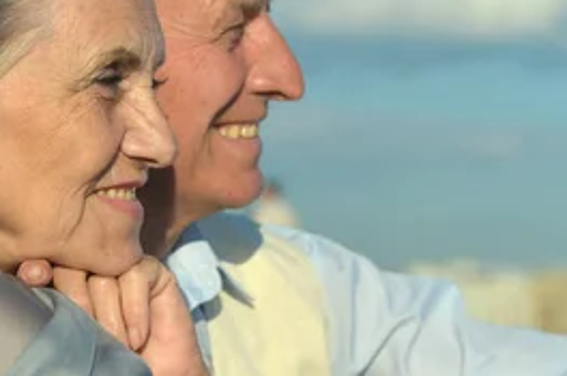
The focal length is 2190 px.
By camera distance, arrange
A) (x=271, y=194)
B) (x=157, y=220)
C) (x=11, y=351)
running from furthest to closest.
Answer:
(x=271, y=194)
(x=157, y=220)
(x=11, y=351)

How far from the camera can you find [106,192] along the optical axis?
227 centimetres

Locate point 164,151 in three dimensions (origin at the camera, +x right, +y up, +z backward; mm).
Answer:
(-124, 38, -2284)

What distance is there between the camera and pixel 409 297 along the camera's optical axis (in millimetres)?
3348

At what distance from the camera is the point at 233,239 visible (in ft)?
10.6

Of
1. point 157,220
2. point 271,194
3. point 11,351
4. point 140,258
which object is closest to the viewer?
point 11,351

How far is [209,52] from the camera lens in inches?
120

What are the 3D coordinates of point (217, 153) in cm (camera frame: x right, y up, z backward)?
(-9, 5, -302)

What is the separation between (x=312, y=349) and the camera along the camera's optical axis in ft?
10.4

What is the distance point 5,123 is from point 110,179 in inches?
6.3

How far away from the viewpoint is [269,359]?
3.13 m

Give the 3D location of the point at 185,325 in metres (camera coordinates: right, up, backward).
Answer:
(-0.11, -0.15, -2.37)

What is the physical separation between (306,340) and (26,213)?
1.04 m

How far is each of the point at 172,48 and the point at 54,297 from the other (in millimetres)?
1025

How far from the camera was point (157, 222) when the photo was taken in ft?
9.72

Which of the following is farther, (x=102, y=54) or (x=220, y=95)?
(x=220, y=95)

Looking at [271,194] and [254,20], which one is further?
[271,194]

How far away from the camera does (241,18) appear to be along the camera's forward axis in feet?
10.2

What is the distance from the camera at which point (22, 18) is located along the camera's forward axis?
2.13m

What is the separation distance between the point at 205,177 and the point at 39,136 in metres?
0.84

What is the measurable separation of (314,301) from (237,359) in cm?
22

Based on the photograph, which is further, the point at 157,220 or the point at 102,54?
the point at 157,220

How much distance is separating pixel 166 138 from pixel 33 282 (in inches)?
8.1
